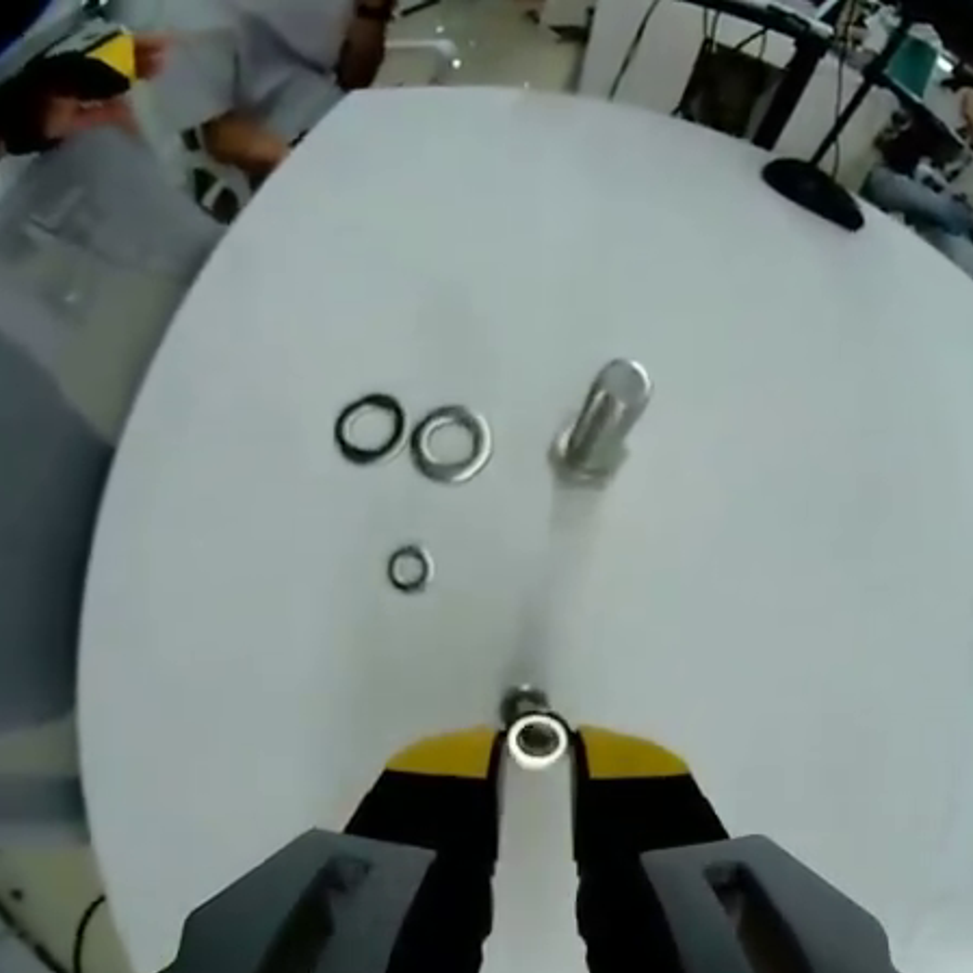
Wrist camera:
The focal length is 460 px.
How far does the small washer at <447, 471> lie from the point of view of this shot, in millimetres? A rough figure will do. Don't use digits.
one hundred ninety-four millimetres
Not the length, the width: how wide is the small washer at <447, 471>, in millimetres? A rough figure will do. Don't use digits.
thirty-four millimetres
